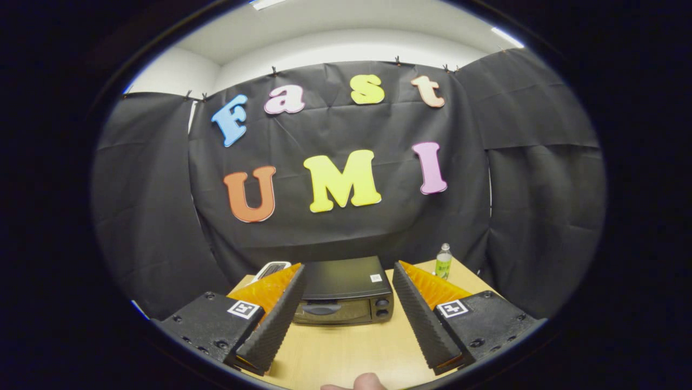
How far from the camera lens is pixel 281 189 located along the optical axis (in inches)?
30.78

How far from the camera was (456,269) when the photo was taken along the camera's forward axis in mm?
644

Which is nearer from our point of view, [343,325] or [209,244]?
[343,325]

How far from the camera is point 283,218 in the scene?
2.581 ft

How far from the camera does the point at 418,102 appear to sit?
779mm

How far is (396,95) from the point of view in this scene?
77.7 centimetres

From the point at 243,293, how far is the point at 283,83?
1.10 metres

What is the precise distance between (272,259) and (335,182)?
562 millimetres

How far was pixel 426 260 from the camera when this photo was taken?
852 mm

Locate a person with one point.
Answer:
[367, 383]

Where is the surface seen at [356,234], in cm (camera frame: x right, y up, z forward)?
(2.3, -19.8, 81.2)

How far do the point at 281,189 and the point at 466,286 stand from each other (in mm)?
955

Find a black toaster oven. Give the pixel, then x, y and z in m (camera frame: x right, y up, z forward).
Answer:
(346, 292), at (-0.013, -0.300, 0.413)

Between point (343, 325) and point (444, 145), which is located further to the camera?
point (444, 145)

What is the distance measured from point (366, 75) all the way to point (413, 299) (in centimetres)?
109.6

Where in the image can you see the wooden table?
(346, 347)

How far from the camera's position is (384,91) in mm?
770

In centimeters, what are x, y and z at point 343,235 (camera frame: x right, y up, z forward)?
(-3.5, -20.4, 80.9)

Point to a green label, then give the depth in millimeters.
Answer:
(444, 261), 526 millimeters

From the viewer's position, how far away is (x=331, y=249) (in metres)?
0.81
